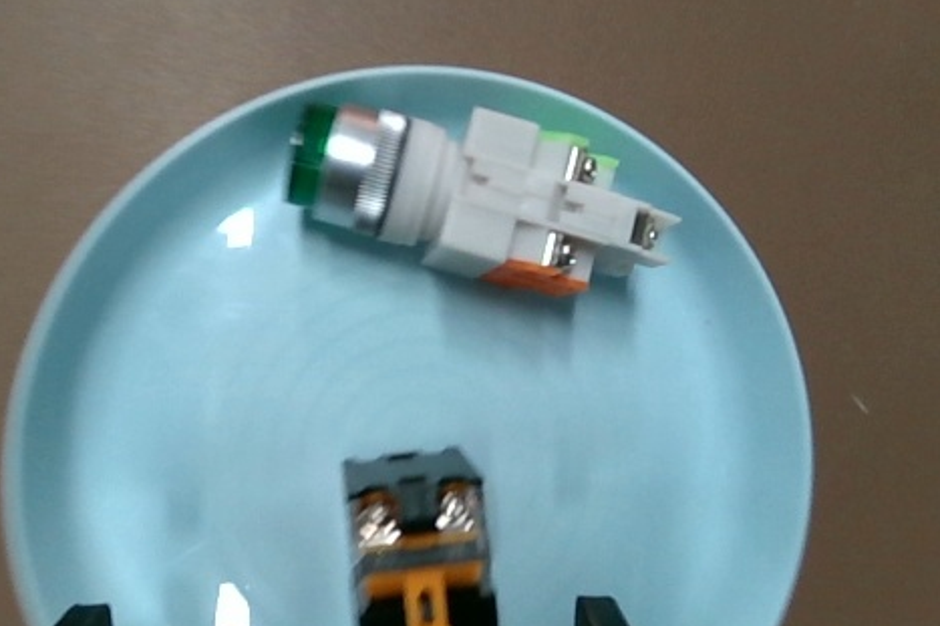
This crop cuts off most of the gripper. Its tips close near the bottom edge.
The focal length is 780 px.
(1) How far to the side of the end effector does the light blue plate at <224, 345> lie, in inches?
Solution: 1.2 inches to the left, more or less.
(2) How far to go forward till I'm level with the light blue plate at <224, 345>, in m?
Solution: About 0.027 meters, forward only.
